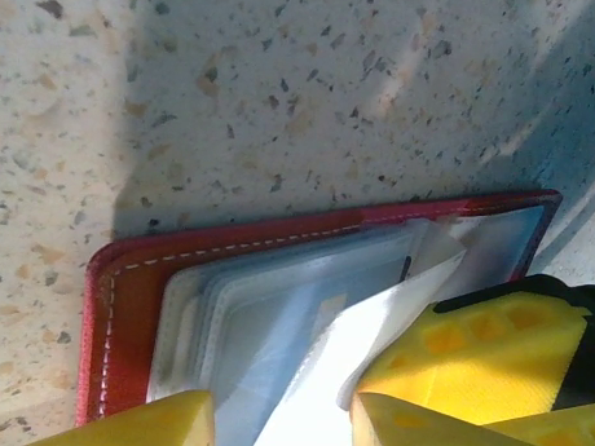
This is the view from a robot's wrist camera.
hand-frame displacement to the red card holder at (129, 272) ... left 23mm, up 33mm, back 3mm
